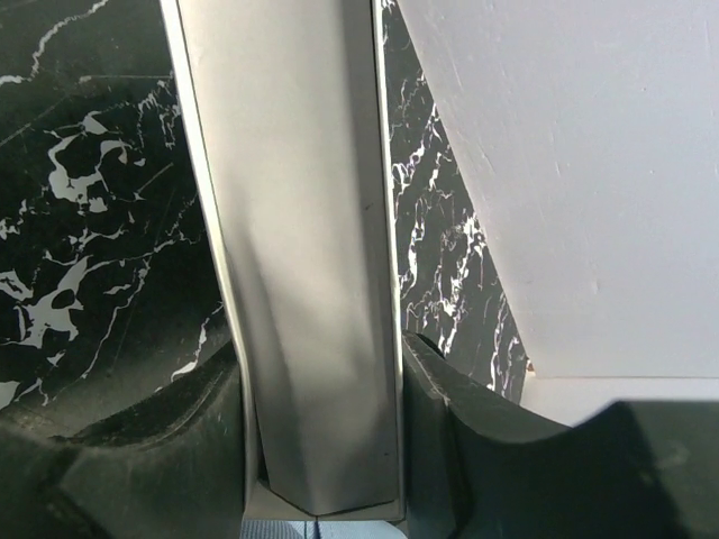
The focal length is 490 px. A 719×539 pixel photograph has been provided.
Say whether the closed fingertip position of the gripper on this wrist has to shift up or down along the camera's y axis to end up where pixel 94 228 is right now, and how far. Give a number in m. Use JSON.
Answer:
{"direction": "up", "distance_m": 0.036}

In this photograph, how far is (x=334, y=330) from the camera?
10.6 cm

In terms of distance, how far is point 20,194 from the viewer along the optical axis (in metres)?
0.17

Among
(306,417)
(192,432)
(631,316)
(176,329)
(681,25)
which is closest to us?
(192,432)

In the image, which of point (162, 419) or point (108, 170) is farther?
point (108, 170)

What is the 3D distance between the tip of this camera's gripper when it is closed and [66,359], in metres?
0.10

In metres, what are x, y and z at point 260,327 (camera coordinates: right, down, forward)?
(-0.022, 0.013, 0.106)

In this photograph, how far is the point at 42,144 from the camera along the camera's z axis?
179 millimetres

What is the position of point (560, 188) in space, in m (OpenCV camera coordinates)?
(0.217, -0.089, 0.542)

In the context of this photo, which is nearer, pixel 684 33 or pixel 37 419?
pixel 37 419

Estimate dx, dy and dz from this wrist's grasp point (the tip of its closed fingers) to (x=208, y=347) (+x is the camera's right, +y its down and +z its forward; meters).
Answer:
(-0.058, 0.019, 0.087)

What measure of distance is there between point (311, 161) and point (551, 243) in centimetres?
54.7

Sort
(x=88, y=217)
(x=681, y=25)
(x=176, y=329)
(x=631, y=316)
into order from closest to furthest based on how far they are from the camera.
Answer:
(x=88, y=217)
(x=176, y=329)
(x=681, y=25)
(x=631, y=316)

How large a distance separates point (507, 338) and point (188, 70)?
0.60 metres

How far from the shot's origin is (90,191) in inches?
7.62

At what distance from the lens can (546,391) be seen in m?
0.72

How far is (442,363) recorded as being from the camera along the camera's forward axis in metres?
0.11

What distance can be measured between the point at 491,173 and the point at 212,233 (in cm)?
50.1

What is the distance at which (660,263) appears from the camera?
559mm

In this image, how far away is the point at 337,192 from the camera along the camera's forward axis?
9.9 centimetres

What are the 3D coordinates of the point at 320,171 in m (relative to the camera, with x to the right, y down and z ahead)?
(-0.008, -0.020, 0.098)

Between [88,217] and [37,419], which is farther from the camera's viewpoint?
[88,217]

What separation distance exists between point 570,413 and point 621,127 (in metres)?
0.39

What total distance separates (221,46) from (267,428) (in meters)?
0.08

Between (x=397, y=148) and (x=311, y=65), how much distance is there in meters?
0.35

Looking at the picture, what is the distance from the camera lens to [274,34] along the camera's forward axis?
93mm

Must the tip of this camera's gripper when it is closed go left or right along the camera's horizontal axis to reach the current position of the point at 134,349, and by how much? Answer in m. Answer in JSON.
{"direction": "left", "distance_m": 0.080}
